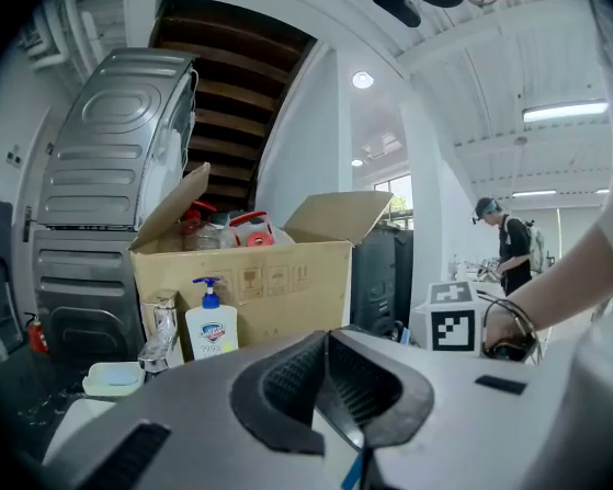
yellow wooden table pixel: not visible
